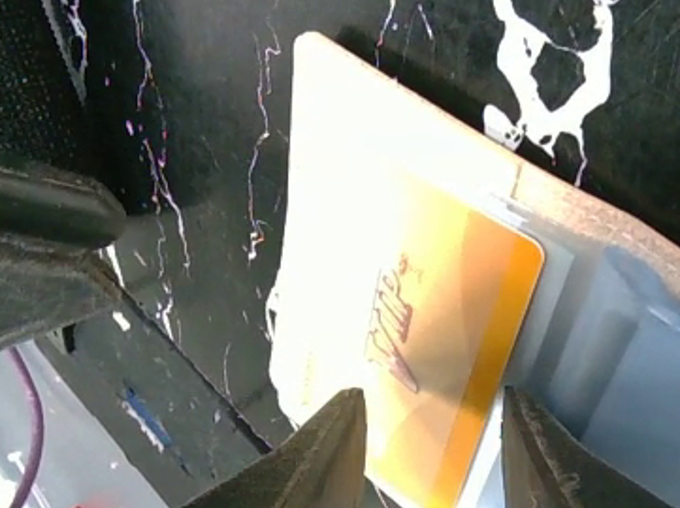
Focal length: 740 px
How far in front of the tool tip does the orange card at column 439, row 330 sit along the approach axis, ignoring sideways offset?
1.3cm
Would the tool's pointing direction hit within 2cm of the orange card at column 439, row 330?
1. Yes
2. No
1.
